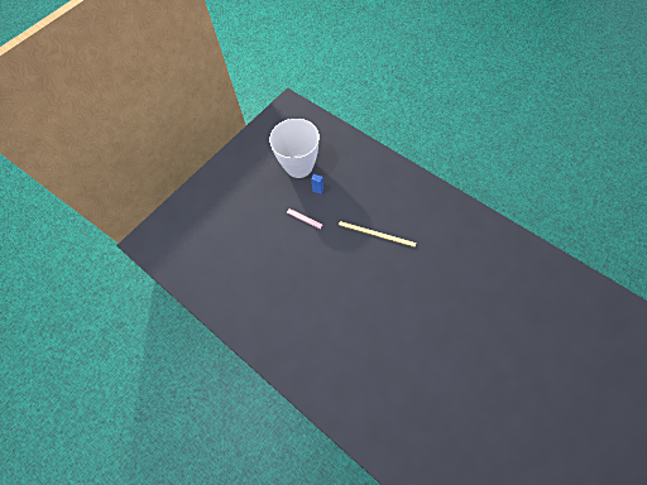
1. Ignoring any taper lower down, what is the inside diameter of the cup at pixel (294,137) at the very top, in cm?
9.7 centimetres.
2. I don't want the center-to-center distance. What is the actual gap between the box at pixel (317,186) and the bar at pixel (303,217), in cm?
6.2 centimetres.
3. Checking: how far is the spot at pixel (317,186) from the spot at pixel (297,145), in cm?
11.7 centimetres.
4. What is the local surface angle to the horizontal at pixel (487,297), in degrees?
0°.
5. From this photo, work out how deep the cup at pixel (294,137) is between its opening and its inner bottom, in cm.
9.6 centimetres.
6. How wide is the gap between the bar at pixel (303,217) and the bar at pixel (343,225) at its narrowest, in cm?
3.4 centimetres.
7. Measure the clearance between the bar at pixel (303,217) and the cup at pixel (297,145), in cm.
7.6 centimetres.
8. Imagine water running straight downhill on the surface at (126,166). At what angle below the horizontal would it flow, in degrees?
90°.
